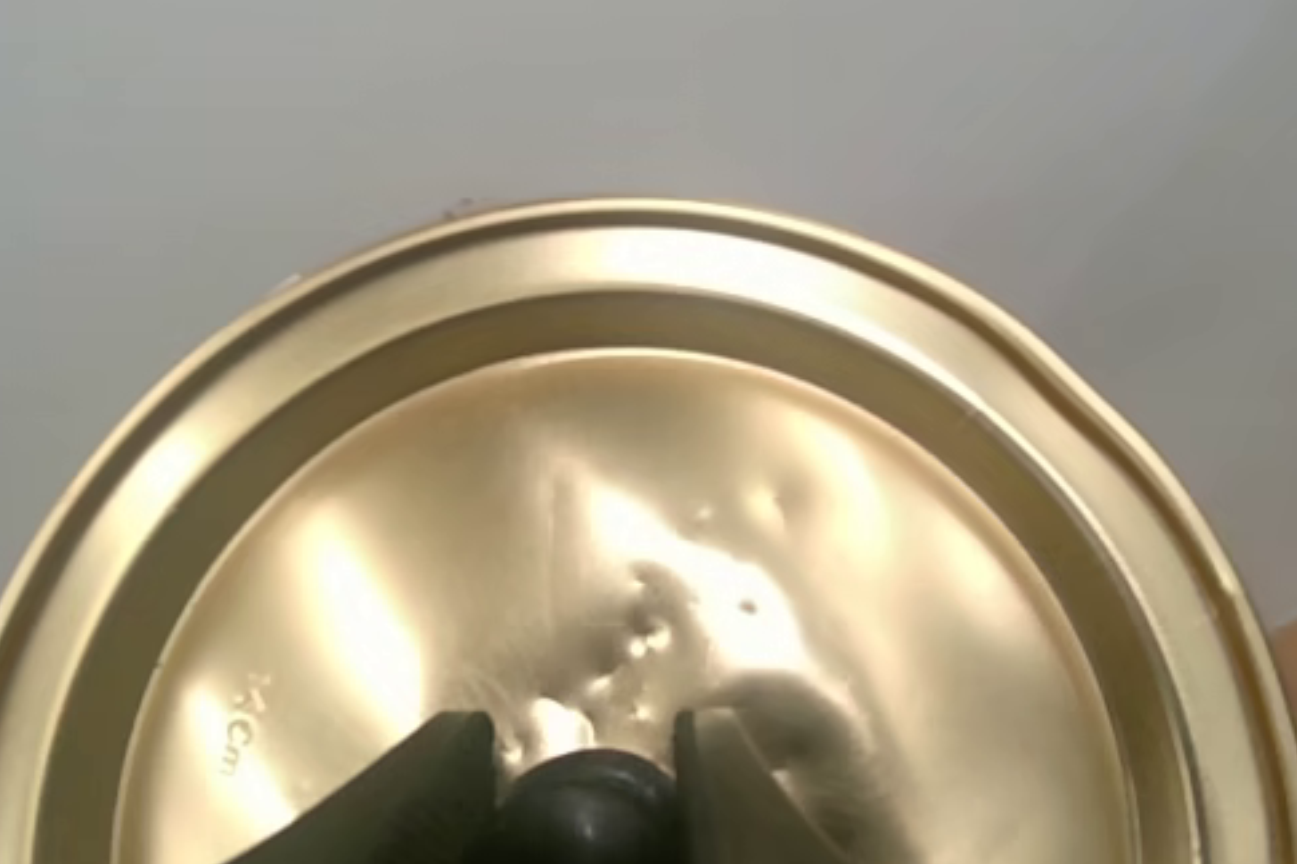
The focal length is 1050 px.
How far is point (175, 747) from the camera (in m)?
0.143
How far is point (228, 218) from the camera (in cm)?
33.1
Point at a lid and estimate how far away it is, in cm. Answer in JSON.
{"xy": [597, 469], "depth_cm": 14.6}
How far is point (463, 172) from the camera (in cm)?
35.1
